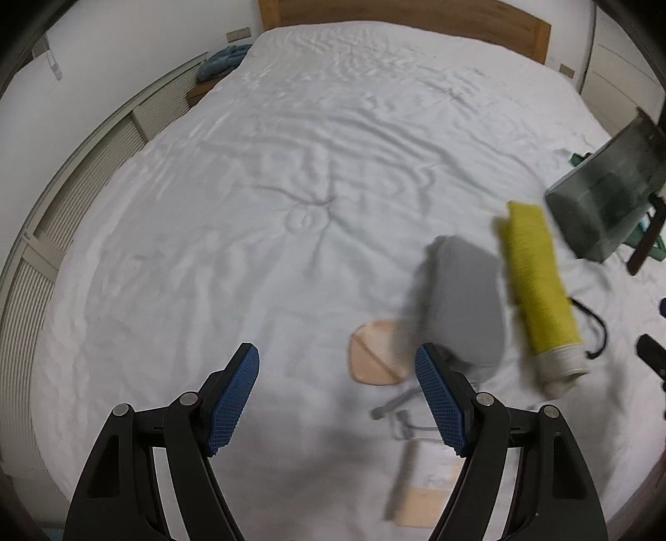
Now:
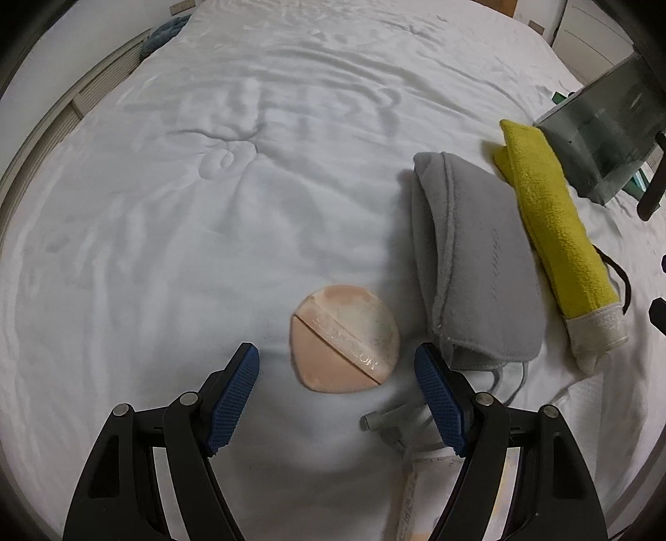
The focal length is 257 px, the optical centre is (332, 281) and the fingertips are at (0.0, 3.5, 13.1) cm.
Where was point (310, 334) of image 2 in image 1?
[361, 348]
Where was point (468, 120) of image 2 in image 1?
[485, 198]
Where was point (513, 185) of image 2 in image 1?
[509, 255]
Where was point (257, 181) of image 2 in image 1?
[331, 245]
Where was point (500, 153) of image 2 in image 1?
[506, 228]
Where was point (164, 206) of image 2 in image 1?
[260, 249]
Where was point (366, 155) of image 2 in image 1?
[406, 229]
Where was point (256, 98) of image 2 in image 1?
[325, 168]
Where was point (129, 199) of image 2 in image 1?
[225, 236]
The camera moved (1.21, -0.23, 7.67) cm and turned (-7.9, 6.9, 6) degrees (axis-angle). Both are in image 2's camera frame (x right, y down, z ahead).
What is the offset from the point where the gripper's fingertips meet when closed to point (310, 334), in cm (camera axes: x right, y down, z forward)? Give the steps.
Match in image 1: (361, 348)
Lens distortion: too large to triangulate
Depth by eye ≈ 11.3 cm
Right of the camera = (x - centre x) × depth / focal length = (310 - 332) × 11.3 / 257 = -1.0 cm
Down from the camera = (y - centre y) × depth / focal length = (334 - 281) × 11.3 / 257 = 2.3 cm
Offset = (right, down, depth) - fingertips = (-1.0, 2.3, 11.3) - (0.0, 3.5, 13.1) = (-1.0, -1.2, -1.8) cm
Between the fingers? maybe
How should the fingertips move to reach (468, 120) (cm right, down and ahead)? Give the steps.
Match in image 1: (485, 198)
Lens distortion: too large to triangulate
Depth by eye ≈ 17.6 cm
Right of the camera ≈ 12.4 cm
Down from the camera ≈ -14.8 cm
Offset = (right, down, depth) - fingertips = (12.4, -14.8, 17.6) - (0.0, 3.5, 13.1) = (12.4, -18.3, 4.5) cm
Between the fingers? no
